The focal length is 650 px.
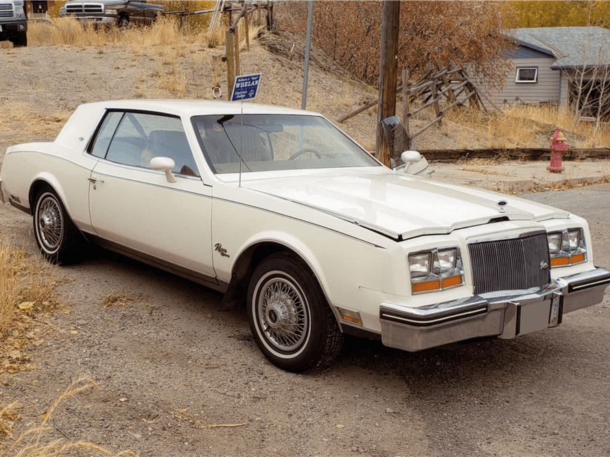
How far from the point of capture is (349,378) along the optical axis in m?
3.86

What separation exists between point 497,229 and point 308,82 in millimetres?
15534

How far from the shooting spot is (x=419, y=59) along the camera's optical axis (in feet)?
76.5

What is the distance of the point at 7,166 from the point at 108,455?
437cm

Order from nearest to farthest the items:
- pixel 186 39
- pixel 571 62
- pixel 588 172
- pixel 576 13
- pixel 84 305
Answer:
pixel 84 305 < pixel 588 172 < pixel 186 39 < pixel 571 62 < pixel 576 13

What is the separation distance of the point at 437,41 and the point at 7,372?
70.8 feet

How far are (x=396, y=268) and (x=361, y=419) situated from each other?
2.70 feet

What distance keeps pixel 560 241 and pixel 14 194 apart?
5015 mm

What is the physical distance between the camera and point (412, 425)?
132 inches

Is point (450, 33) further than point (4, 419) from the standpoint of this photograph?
Yes

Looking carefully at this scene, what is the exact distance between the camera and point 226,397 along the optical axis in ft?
11.8

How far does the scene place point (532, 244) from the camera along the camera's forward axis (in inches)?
147

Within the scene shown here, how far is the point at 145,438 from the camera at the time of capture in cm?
311

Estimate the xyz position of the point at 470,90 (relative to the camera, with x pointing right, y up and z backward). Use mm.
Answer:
(5166, 4311, -20342)

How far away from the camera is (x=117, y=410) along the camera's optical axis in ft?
11.0

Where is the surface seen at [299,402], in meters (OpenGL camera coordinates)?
(-0.03, -0.96, -3.56)

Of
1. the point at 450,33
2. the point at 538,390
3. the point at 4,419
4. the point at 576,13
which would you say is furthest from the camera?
the point at 576,13

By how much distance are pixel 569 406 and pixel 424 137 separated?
13.5 metres

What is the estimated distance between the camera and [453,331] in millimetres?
3343

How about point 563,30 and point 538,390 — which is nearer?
point 538,390

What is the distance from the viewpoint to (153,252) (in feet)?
15.7

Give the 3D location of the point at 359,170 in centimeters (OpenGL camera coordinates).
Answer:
(42, 44, -499)

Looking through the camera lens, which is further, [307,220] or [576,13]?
[576,13]
